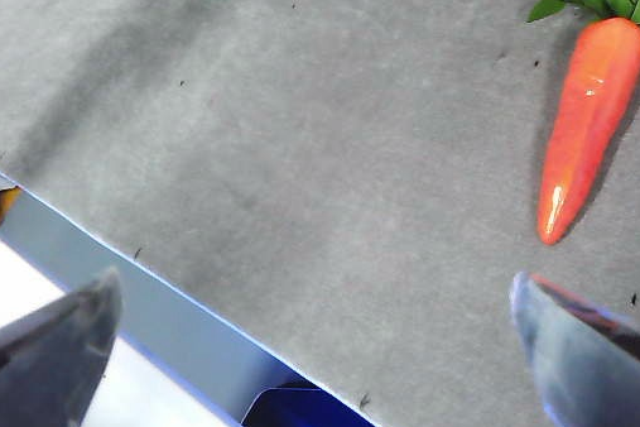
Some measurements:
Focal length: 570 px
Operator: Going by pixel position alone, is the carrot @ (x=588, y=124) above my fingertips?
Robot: Yes.
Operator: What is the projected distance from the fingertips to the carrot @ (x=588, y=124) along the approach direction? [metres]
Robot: 0.202 metres.
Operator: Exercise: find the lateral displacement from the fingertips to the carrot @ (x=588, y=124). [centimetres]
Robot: Probably 15.4 centimetres to the right.
